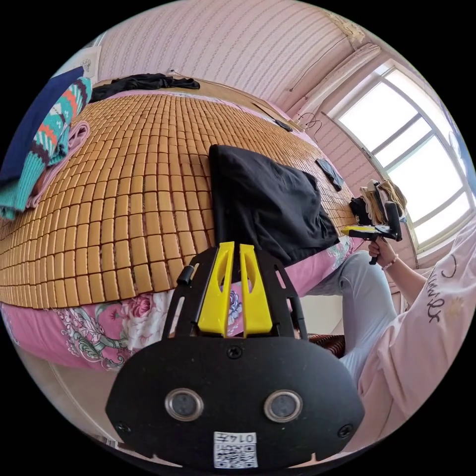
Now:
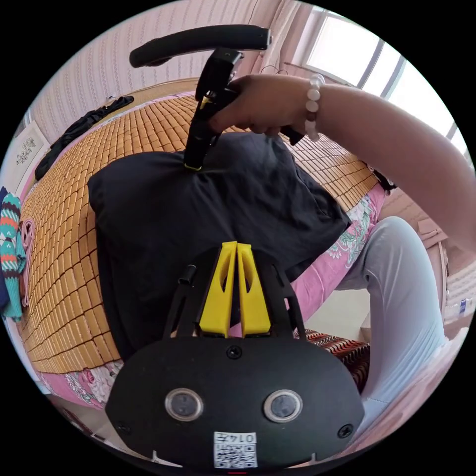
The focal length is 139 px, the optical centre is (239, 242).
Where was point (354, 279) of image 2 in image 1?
[331, 285]
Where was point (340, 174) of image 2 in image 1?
[337, 215]
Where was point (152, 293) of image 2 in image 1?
[256, 234]
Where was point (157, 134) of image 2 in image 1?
[238, 137]
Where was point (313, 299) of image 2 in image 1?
[319, 272]
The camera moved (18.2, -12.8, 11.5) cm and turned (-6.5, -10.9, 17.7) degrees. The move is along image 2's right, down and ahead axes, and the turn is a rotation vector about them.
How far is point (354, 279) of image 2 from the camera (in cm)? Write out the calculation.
Same point in image 1: (331, 285)
Lens distortion: too large to triangulate
Depth by eye ≈ 33.0 cm
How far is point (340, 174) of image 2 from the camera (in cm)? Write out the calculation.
Same point in image 1: (337, 215)
Lens distortion: too large to triangulate
Depth by eye ≈ 33.0 cm
